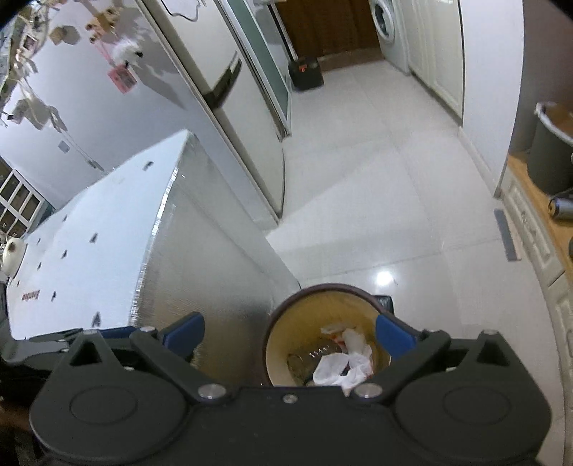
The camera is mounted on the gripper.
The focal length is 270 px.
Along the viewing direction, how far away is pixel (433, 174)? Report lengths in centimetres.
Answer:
111.6 cm
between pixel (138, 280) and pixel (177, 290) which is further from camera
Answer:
Pixel (177, 290)
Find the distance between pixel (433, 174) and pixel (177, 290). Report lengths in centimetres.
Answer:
120.2 cm
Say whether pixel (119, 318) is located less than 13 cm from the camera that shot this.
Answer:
No
